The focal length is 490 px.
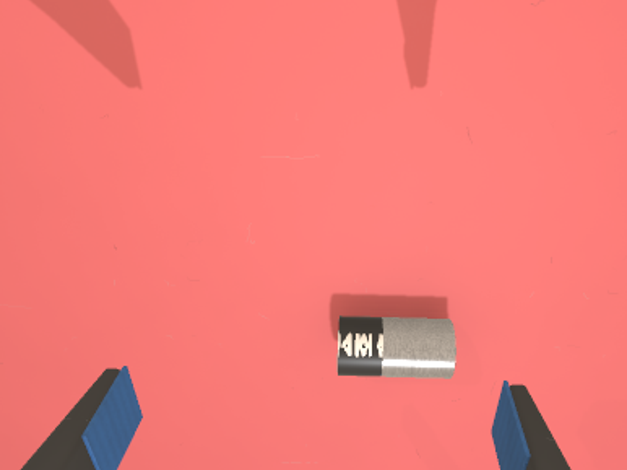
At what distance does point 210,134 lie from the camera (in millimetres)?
185

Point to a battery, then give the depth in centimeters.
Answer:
[397, 347], 20.2 centimeters

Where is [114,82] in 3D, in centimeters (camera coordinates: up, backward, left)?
(5.4, -17.9, 6.9)

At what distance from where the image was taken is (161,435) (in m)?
0.275

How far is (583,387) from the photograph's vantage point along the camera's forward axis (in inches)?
9.31

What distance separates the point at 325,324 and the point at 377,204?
2.62 inches

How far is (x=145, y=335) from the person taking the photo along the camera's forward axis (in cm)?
23.9

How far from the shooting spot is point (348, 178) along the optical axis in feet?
0.621

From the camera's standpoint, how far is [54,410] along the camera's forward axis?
27.0 centimetres

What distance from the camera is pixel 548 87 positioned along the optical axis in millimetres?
166

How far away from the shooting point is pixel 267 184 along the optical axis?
0.194 meters

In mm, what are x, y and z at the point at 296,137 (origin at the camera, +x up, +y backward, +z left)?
(36, -183, 6)

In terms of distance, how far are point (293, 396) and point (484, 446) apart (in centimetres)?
11.2
